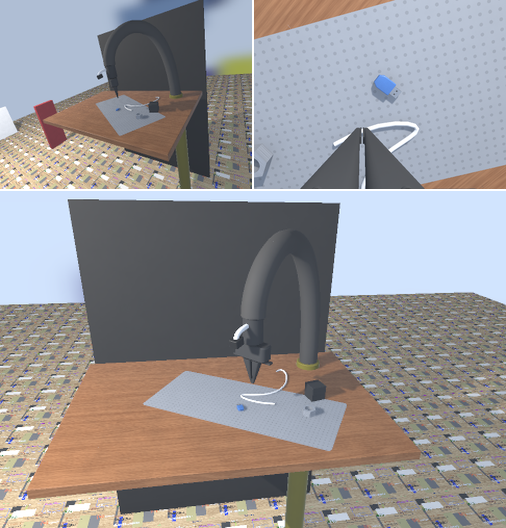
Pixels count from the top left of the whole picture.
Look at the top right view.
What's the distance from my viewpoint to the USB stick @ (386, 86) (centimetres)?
about 23.8cm
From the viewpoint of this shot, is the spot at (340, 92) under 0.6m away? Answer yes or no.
yes
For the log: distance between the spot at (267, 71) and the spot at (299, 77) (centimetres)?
about 4.1cm
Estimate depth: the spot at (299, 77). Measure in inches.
about 9.1in
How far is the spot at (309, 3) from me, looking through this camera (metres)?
about 0.208m
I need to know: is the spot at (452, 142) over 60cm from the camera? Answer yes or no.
no
